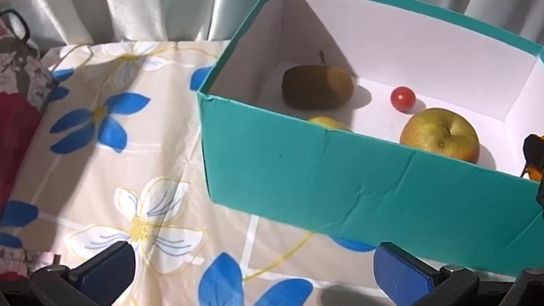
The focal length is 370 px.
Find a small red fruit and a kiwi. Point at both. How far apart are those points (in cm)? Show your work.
Small red fruit: at (403, 99), depth ≈ 35.1 cm
Kiwi: at (308, 85), depth ≈ 34.2 cm
Gap in the image plane ≈ 9.9 cm
Depth gap = 35.1 - 34.2 = 0.9 cm
Total distance = √(gap in the image plane² + depth gap²) = √(9.9² + 0.9²) = 9.9 cm
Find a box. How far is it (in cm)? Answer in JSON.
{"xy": [361, 186], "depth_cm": 22.0}
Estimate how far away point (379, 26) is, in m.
0.347
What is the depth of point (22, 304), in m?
0.076
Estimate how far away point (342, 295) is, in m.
0.243
